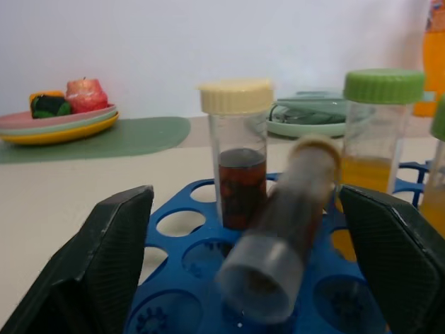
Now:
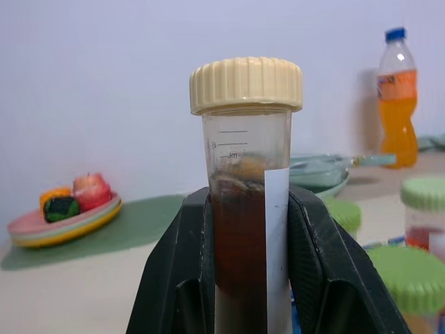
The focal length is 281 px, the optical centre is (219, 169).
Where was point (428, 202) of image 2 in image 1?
out of view
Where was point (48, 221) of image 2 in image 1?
[34, 118]
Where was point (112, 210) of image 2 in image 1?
[106, 119]
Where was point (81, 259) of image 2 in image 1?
[67, 160]
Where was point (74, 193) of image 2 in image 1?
[67, 96]
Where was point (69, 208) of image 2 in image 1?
[59, 108]
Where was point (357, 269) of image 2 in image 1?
on the gripper
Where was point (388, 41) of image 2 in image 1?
out of view
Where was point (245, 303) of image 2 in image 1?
moved
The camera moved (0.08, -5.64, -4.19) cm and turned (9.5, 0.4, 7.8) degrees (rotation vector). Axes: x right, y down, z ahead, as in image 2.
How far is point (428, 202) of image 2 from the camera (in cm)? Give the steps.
Match in image 1: out of view, so can't triangulate
Depth by eye ≈ 17.0 cm
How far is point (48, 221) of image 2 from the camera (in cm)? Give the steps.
Match in image 1: (34, 118)
Lens distortion: small
Corrected for the turn = (34, 118) rotated by (-9.5, -0.4, -7.8) degrees = (31, 190)
Shift in y = 190 - 221 = -31 px
Pixels from centre = 190 - 169 = 21 px
Depth = (focal length * move down - pixels from centre * move ahead) / shift = (281 * (-5.64) - 21 * (-4.19)) / (-31) = (-1584.84 - (-87.99)) / (-31) = -1496.85 / (-31) = 48.3 cm
